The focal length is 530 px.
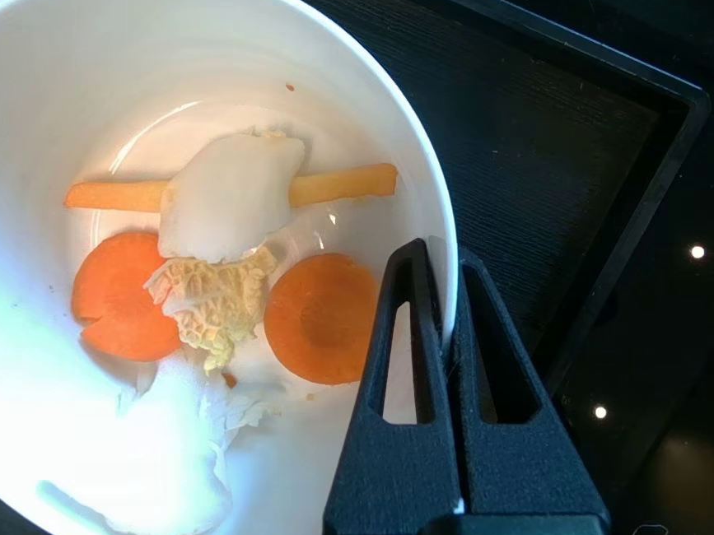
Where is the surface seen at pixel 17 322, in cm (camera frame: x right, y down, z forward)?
(-8.9, 1.5, 14.5)

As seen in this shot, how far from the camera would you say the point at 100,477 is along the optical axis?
0.139 meters

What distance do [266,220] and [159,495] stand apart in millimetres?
78

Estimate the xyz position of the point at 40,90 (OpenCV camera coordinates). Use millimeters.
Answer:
(-74, -42, 131)

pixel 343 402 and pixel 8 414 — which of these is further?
pixel 343 402

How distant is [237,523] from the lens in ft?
0.461

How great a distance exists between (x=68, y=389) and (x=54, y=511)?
0.109 feet

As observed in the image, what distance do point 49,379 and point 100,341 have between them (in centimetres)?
1.6

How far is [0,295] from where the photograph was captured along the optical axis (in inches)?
5.61

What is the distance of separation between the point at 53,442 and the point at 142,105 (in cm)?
9.1

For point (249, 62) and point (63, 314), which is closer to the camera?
point (249, 62)

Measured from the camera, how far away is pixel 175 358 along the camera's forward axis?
159 mm

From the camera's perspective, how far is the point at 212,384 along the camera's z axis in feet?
0.516

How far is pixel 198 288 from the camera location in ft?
0.498

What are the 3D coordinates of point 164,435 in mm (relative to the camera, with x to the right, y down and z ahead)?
(-53, 47, 149)

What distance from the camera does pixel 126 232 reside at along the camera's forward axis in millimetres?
160

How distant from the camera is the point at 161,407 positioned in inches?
6.03

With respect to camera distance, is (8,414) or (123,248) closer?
(8,414)

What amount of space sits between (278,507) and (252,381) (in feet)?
0.120

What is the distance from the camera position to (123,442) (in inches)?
5.79
